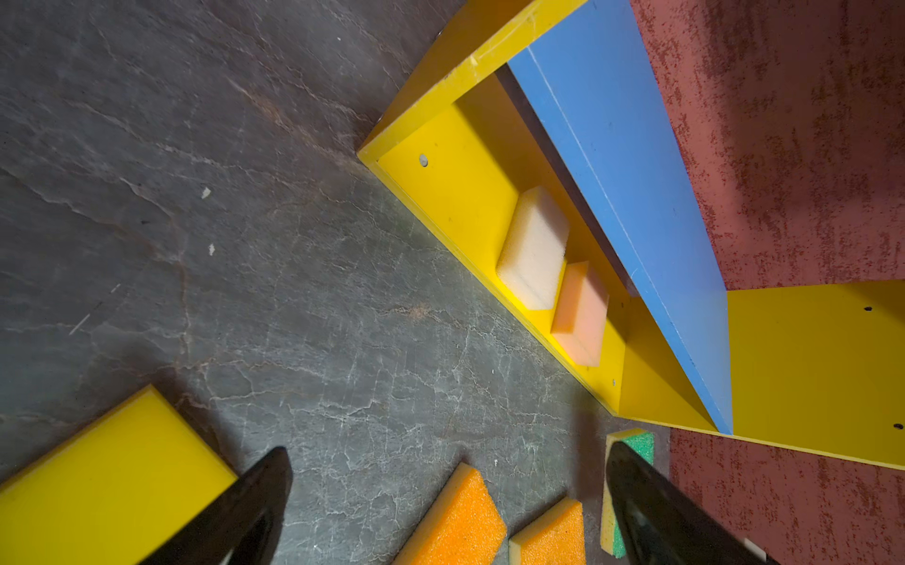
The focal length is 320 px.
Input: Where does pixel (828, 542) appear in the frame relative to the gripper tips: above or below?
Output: Below
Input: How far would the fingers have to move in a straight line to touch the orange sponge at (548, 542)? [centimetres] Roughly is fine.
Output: 32 cm
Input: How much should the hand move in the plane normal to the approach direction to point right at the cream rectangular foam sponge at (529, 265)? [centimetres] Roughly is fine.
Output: Right 8 cm, down 4 cm
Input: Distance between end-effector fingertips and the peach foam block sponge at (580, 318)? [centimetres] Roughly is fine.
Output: 31 cm
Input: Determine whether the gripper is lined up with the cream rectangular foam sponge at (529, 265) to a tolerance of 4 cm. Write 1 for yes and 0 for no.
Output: 0
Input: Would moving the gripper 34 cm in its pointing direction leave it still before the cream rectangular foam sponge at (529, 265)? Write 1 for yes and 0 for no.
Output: 0
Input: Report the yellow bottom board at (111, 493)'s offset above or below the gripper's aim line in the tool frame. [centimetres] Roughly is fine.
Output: Down 4 cm
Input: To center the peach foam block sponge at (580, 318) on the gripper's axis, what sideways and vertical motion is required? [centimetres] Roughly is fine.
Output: Right 16 cm, down 12 cm
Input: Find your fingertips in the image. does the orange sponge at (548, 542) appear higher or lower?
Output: Lower
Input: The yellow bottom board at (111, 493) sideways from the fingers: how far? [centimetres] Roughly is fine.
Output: Left 13 cm
